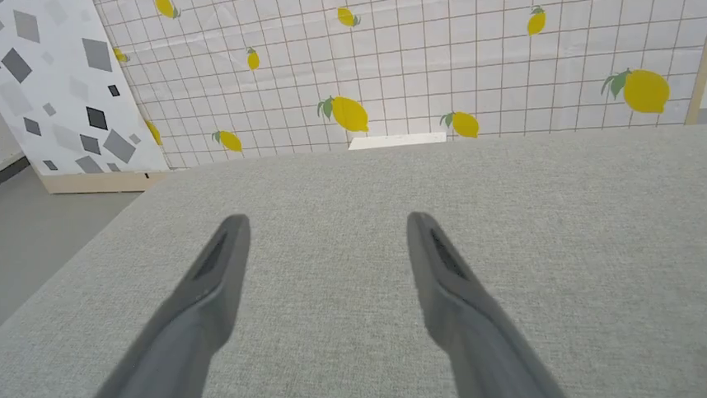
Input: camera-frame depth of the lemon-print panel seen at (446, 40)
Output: 85.4 centimetres.
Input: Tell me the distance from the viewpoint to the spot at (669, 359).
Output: 19.8 centimetres.
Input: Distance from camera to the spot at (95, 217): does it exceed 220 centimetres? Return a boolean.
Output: False
